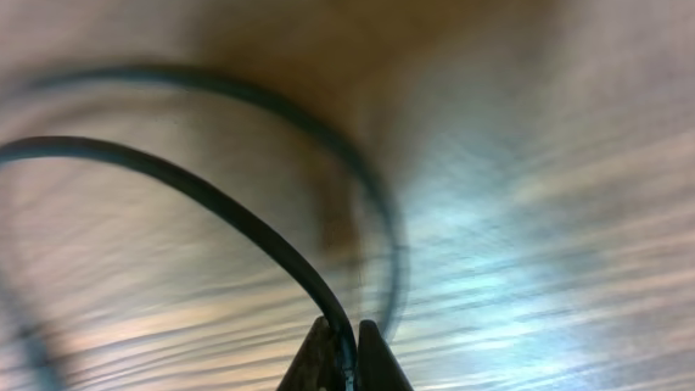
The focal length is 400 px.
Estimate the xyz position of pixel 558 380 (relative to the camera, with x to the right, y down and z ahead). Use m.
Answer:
(0.071, 0.062, 0.130)

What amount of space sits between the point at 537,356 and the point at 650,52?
0.308ft

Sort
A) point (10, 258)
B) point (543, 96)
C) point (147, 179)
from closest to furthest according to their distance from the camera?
point (543, 96) → point (147, 179) → point (10, 258)

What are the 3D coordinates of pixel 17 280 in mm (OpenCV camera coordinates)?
(-107, 28, 128)

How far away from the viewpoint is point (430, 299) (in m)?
0.115

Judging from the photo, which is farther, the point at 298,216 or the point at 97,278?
the point at 97,278

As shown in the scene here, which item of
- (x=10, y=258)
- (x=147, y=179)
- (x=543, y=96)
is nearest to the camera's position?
(x=543, y=96)

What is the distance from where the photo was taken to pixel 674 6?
6.8 centimetres

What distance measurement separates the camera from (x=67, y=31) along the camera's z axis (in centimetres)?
8.2

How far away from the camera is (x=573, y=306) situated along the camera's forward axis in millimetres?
111

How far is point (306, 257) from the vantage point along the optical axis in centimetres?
11.0

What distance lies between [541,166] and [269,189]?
0.064 meters

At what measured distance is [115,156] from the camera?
98 millimetres

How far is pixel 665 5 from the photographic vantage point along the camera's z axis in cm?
6.8

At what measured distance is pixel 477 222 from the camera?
0.098 metres

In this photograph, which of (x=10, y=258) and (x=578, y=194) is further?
(x=10, y=258)

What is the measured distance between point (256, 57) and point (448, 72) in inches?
1.55

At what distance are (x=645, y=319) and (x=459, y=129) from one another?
0.083m

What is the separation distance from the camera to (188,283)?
121 millimetres

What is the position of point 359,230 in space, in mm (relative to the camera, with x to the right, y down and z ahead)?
(3, 9, 103)

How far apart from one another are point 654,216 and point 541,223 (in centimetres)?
2.6

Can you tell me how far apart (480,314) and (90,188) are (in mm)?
114

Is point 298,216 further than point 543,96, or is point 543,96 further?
point 298,216
